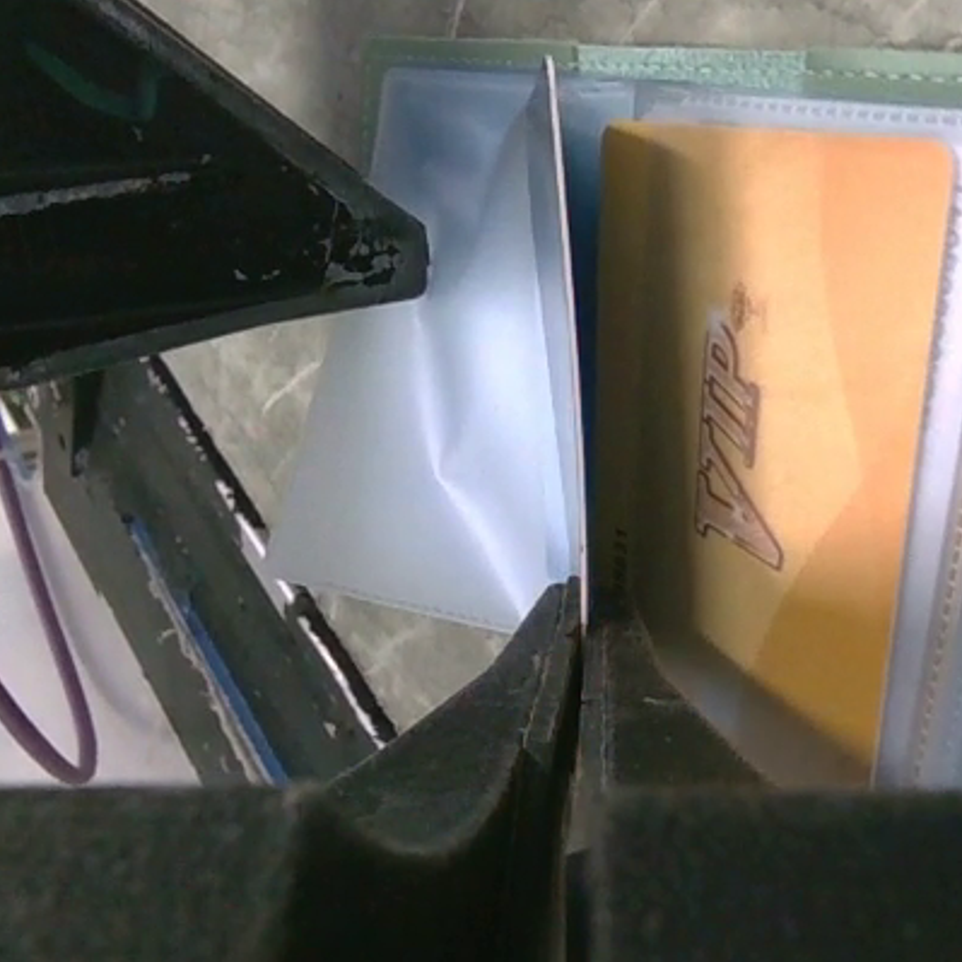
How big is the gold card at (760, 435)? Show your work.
True size: about 6.6 cm
Opposite edges: (744, 674), (781, 131)
Size in the image = sqrt((781 - 744)^2 + (674 - 131)^2) = 544 px
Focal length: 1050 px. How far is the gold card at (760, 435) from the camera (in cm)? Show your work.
Distance = focal length * true size / size in the image = 1050 * 6.6 / 544 = 12.7 cm
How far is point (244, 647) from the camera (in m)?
0.31
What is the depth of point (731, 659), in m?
0.14
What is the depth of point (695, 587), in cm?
13.9
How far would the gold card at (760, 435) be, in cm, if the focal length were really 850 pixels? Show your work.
Distance = focal length * true size / size in the image = 850 * 6.6 / 544 = 10.3 cm
